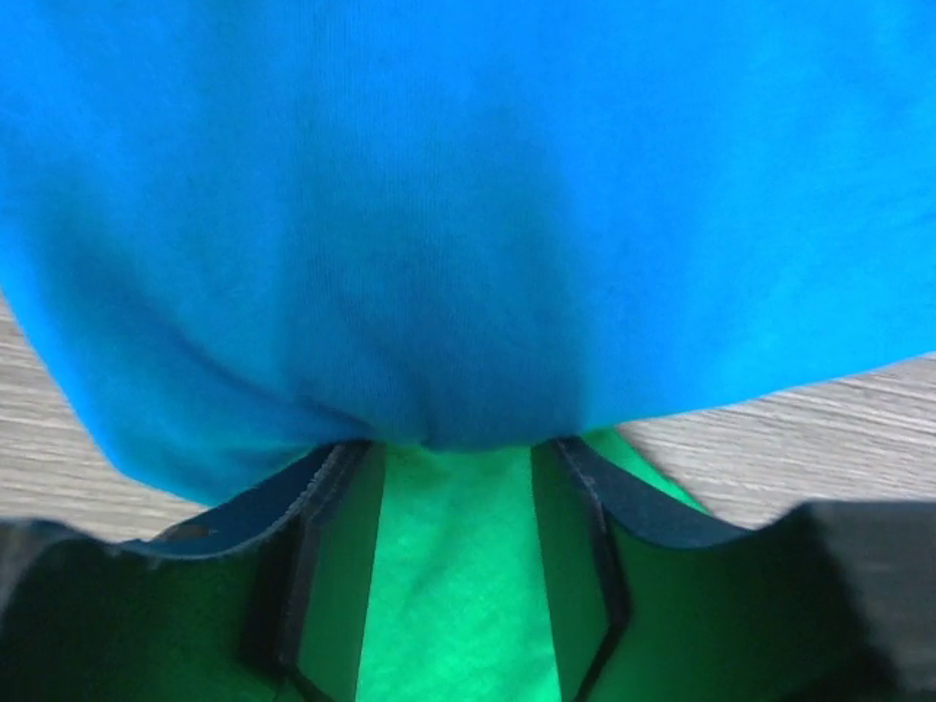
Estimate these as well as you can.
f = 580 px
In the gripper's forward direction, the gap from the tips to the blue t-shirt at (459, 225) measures 9 millimeters.
